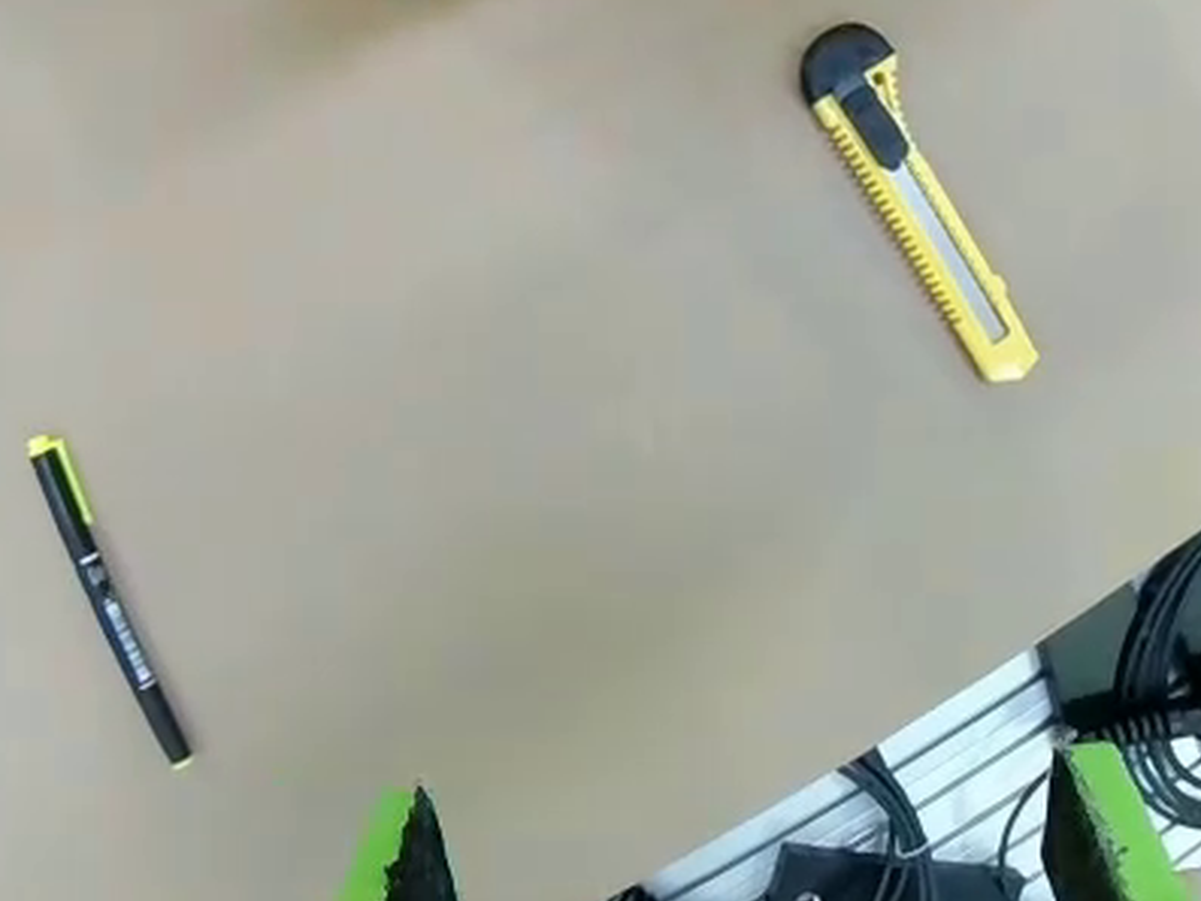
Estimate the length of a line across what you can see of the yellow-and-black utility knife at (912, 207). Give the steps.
Actual size ≈ 14.4 cm
Endpoints: (826, 28), (997, 383)
Apparent size = √((997 - 826)² + (383 - 28)²) = 394 px
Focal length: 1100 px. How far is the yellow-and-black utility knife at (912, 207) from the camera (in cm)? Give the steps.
Depth = focal length · actual size / apparent size = 1100 · 14.4 / 394 = 40.2 cm
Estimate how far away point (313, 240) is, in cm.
36.3
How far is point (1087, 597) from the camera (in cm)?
42.2
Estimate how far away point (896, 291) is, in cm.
39.4
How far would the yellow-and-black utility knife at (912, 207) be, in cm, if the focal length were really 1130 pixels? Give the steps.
Depth = focal length · actual size / apparent size = 1130 · 14.4 / 394 = 41.3 cm
